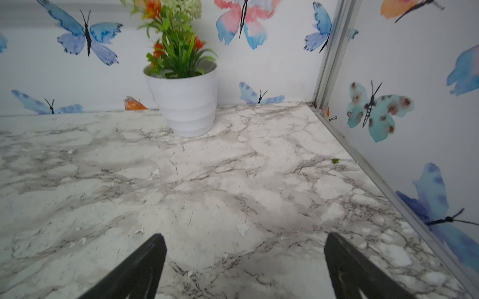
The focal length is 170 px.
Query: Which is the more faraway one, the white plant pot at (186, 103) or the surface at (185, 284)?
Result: Of the white plant pot at (186, 103) and the surface at (185, 284), the more remote from the camera is the white plant pot at (186, 103).
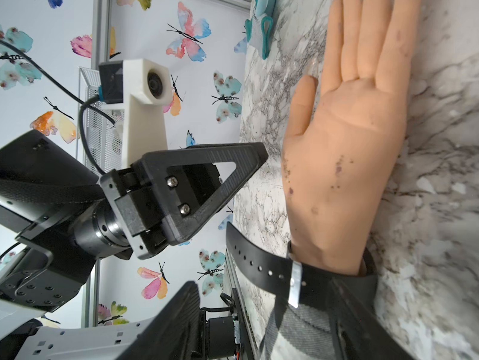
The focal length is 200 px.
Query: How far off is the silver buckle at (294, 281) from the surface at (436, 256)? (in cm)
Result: The Euclidean distance from the surface at (436, 256) to the silver buckle at (294, 281) measures 6.7cm.
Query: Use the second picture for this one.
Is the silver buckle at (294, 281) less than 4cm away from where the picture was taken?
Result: no
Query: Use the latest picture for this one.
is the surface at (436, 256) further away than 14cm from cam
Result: no
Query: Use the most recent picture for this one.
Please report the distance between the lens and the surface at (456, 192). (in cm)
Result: The estimated depth of the surface at (456, 192) from the camera is 7.9cm.
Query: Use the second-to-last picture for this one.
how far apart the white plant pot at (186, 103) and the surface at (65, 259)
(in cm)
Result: The real-world distance between the white plant pot at (186, 103) and the surface at (65, 259) is approximately 23.2cm.
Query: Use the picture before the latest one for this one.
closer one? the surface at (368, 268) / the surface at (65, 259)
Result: When the surface at (368, 268) and the surface at (65, 259) are compared by distance to the camera, the closer is the surface at (368, 268).
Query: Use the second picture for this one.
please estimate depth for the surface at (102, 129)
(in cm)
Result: The estimated depth of the surface at (102, 129) from the camera is 60.1cm.
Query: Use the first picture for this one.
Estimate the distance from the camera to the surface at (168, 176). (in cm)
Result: Seen from the camera, the surface at (168, 176) lies at a depth of 27.0cm.
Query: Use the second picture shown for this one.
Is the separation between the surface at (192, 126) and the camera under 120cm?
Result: yes
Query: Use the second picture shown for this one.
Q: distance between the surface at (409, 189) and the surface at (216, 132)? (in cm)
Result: The straight-line distance between the surface at (409, 189) and the surface at (216, 132) is 62.9cm.
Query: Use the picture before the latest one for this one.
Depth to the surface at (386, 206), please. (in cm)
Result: The camera's distance to the surface at (386, 206) comes out to 23.6cm.
